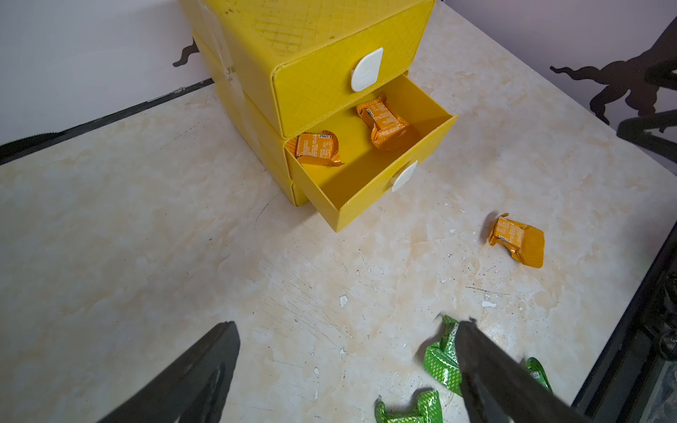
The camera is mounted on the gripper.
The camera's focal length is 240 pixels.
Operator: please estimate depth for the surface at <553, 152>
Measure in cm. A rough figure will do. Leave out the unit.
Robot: 47
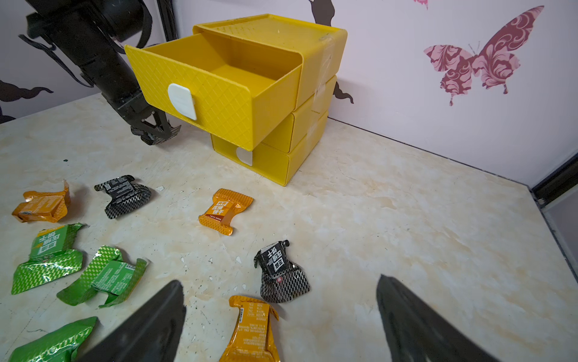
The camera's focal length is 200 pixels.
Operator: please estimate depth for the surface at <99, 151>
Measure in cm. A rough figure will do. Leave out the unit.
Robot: 42
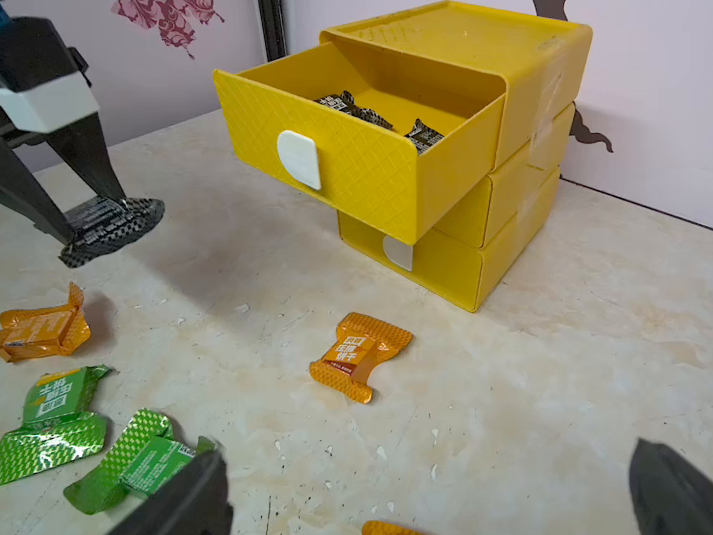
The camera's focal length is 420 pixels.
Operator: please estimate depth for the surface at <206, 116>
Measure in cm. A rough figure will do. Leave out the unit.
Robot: 80
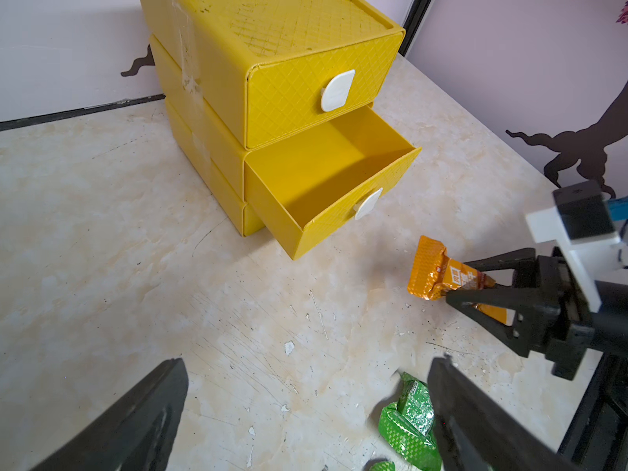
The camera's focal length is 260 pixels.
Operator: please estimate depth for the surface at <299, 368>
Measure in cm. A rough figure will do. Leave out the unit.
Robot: 30
